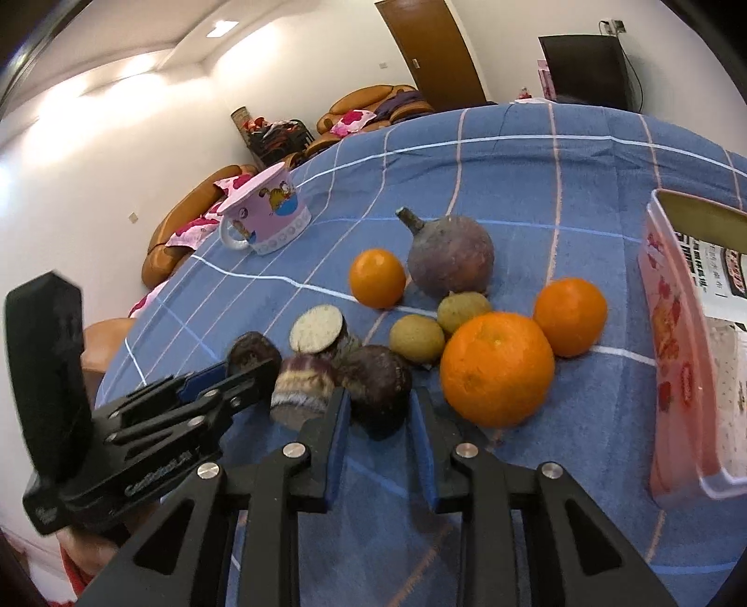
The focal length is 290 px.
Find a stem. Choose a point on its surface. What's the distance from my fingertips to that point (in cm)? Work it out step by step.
Where the fingertips would meet: pixel (379, 400), depth ≈ 12.9 cm
Stem: pixel (408, 218), depth ≈ 14.5 cm
Ahead = object depth − fingertip depth = 14.5 − 12.9 = 1.6 cm
Right of the fingertips ≈ 1.6 cm
Down from the fingertips ≈ -9.1 cm
Distance = √(ahead² + right² + down²) = √(1.6² + 1.6² + (-9.1)²) = 9.4 cm
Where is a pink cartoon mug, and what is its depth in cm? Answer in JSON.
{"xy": [265, 209], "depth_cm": 28.7}
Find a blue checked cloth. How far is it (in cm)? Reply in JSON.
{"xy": [559, 182], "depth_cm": 17.0}
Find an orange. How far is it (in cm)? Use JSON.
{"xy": [496, 361], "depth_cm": 9.3}
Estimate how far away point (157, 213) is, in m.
2.082
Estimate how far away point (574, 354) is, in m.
0.105
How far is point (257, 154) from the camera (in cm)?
328.3
